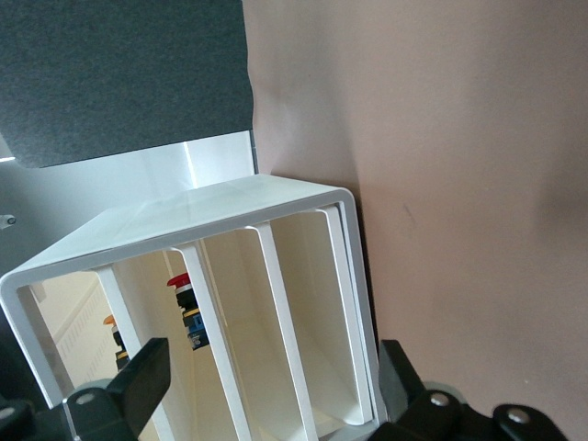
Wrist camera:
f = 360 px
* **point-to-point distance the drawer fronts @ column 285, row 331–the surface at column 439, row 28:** 27.2cm
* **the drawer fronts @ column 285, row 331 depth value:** 34.1cm
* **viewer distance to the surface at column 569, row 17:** 13.0cm
